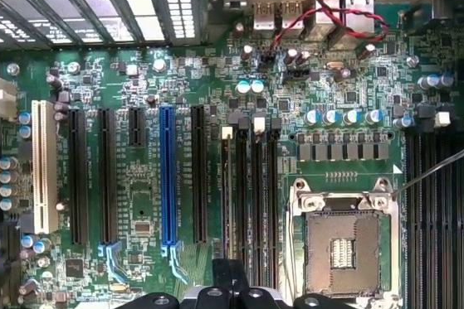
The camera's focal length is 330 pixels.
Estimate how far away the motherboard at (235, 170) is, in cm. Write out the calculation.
Real span ~ 27.3 cm
Endpoints: (0, 180), (407, 163)
Span in the image = sqrt((407 - 0)**2 + (180 - 163)**2) = 407 px
Distance = focal length * real span / span in the image = 330 * 27.3 / 407 = 22.1 cm
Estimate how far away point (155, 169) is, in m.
0.222
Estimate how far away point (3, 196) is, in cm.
22.5
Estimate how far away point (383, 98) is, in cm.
21.9
